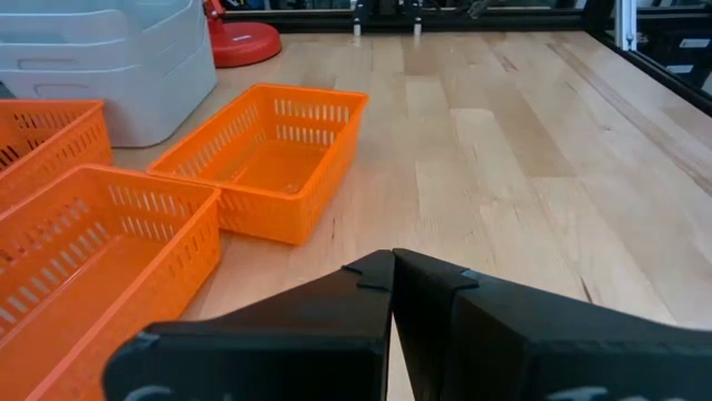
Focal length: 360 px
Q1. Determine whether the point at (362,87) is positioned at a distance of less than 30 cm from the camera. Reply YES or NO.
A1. NO

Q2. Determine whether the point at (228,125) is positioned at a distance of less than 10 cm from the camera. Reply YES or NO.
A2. NO

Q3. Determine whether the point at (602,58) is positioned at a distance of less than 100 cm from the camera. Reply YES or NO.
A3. YES

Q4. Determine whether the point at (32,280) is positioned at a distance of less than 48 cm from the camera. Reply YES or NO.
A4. YES

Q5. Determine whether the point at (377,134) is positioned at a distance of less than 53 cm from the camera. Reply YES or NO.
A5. YES

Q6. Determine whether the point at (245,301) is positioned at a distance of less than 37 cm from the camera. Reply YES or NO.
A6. YES

